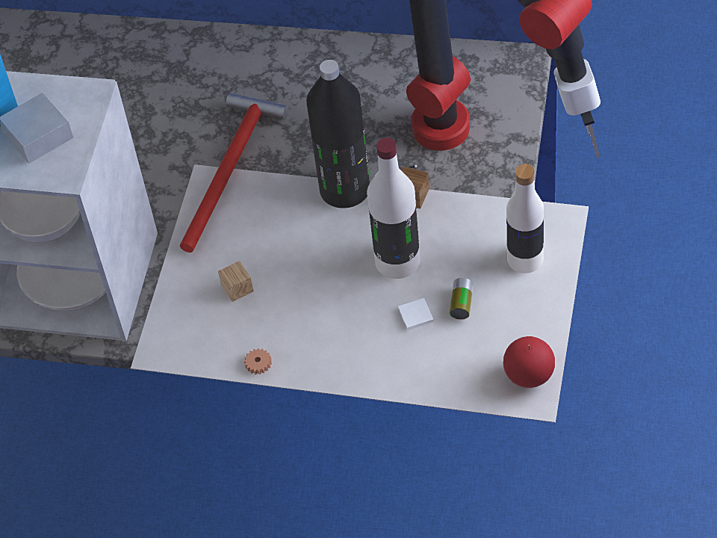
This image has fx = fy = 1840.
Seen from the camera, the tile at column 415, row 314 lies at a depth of 3.01 metres.
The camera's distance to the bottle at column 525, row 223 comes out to 2.94 metres.
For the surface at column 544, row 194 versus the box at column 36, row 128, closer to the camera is the box at column 36, row 128.
